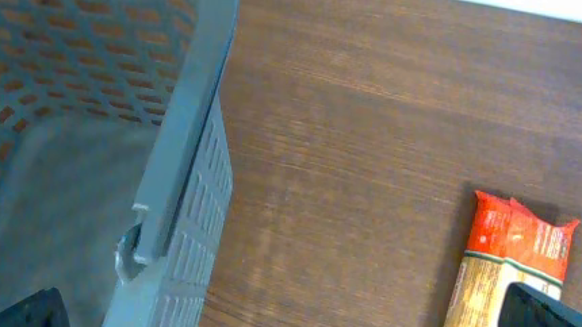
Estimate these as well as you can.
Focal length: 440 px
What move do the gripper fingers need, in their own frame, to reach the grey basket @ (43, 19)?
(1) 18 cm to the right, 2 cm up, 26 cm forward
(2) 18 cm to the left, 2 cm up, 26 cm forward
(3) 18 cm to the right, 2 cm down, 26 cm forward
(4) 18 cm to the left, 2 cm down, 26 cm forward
(2)
